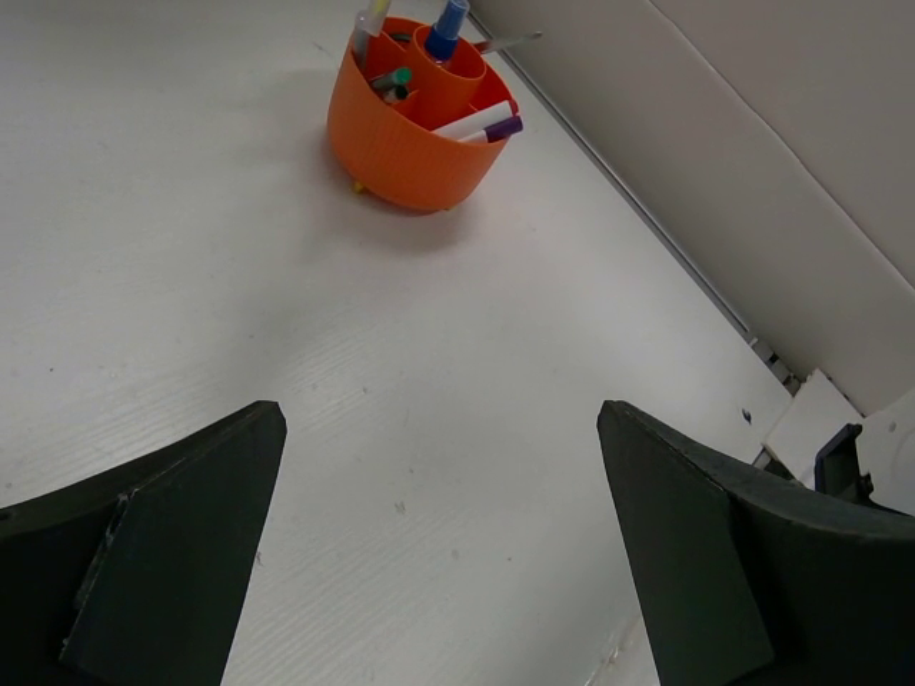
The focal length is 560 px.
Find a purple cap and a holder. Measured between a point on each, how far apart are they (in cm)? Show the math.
Purple cap: at (506, 127), depth ≈ 45.0 cm
Holder: at (393, 143), depth ≈ 42.2 cm
Gap in the image plane ≈ 9.1 cm
Depth gap = 45.0 - 42.2 = 2.8 cm
Straight-line distance = sqrt(gap in the image plane^2 + depth gap^2) = sqrt(9.1^2 + 2.8^2) = 9.5 cm
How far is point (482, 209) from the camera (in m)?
0.544
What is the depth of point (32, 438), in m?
0.285
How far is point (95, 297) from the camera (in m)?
0.335
